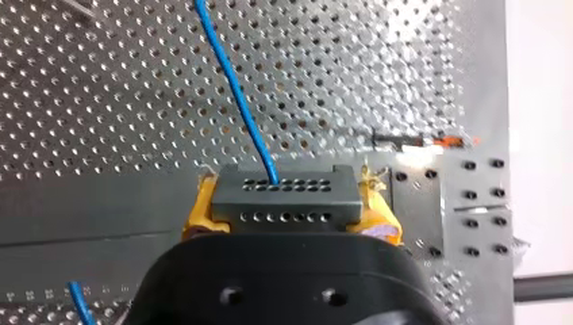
[request] depth from camera for the point at (19, 123)
A rough figure will do. Don't use digits.
[reply] forty-one centimetres
[request] So how far away from us is the point at (106, 133) in this picture? A rough figure will do. Don't use digits.
[reply] forty-one centimetres
[request] what depth is the point at (22, 226) at
A rough figure will do. Don't use digits.
[reply] forty-two centimetres
[request] distance camera the point at (119, 111)
A rough figure will do. Don't use digits.
[reply] forty-one centimetres
